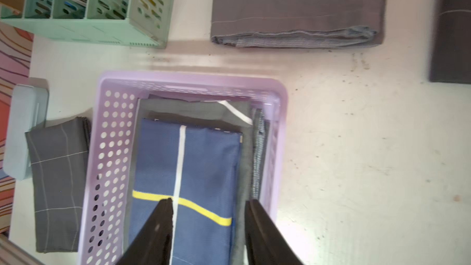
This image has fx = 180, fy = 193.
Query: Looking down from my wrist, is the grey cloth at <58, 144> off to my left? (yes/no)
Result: Yes.
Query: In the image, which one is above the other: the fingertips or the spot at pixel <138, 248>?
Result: The fingertips.
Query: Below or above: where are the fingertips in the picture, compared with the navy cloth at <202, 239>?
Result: Above.
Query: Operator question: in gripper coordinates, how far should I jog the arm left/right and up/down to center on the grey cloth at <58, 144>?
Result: 12.9 in left / 5.3 in down.
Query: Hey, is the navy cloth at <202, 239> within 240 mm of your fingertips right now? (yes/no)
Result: Yes.
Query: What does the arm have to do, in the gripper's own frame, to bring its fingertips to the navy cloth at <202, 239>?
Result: 0.7 in left / 6.3 in down / 2.9 in forward.
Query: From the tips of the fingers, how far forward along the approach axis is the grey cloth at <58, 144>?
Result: 9.1 in.
